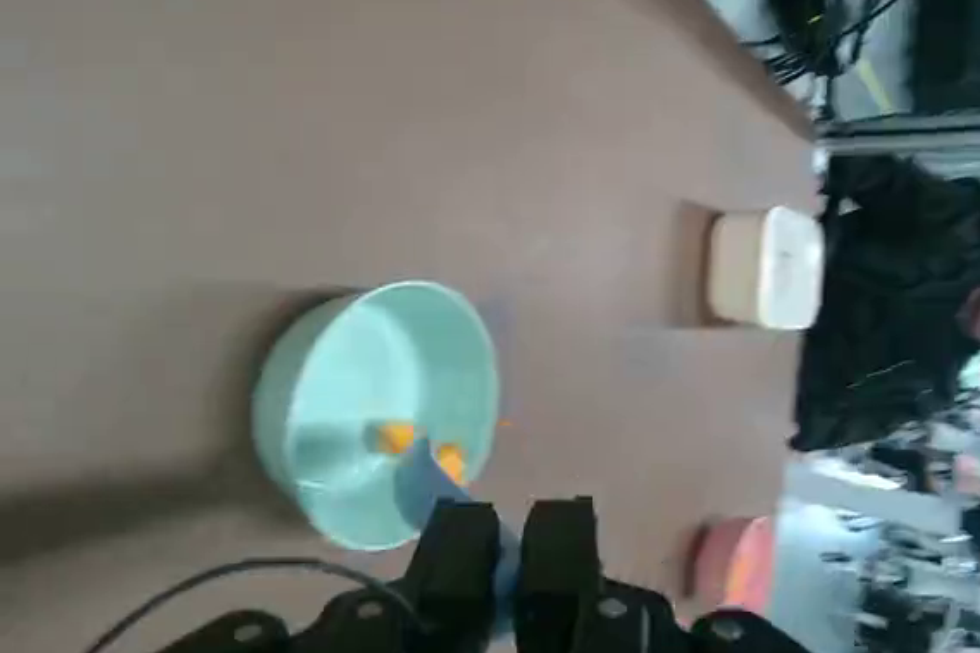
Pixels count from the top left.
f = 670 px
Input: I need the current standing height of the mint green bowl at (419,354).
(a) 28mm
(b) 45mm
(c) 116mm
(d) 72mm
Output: b
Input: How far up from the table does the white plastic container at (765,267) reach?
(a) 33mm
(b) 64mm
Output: b
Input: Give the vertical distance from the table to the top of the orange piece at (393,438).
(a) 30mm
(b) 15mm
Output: b
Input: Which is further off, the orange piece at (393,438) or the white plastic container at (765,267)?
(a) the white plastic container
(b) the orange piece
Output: a
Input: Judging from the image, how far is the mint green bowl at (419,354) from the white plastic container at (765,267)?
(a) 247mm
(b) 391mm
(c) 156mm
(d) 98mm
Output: b
